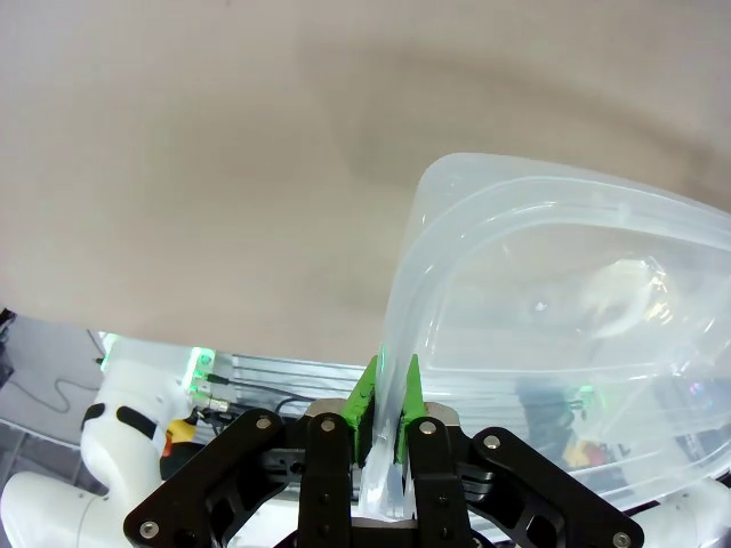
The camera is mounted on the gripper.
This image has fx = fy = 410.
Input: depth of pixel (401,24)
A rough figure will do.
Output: 0.24m
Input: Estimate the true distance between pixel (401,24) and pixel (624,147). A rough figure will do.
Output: 0.21m
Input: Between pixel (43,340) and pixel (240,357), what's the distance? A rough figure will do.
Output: 1.81m
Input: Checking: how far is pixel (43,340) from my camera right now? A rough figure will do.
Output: 1.67m
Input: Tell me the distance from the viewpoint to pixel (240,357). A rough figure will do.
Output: 0.64m
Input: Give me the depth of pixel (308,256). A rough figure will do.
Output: 0.35m
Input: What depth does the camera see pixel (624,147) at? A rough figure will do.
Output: 0.29m
